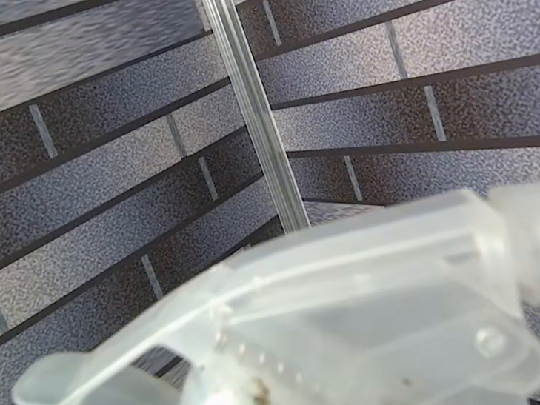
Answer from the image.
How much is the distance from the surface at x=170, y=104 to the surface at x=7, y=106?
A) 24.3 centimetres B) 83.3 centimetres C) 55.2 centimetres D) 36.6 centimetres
A)
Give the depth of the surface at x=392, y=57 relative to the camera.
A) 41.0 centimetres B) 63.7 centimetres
B)
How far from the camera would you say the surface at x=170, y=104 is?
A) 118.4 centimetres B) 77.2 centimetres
B)
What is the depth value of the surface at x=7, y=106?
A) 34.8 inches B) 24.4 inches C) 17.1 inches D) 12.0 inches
B)
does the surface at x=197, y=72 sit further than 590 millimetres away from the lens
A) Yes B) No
A)
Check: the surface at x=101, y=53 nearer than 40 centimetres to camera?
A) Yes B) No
B)
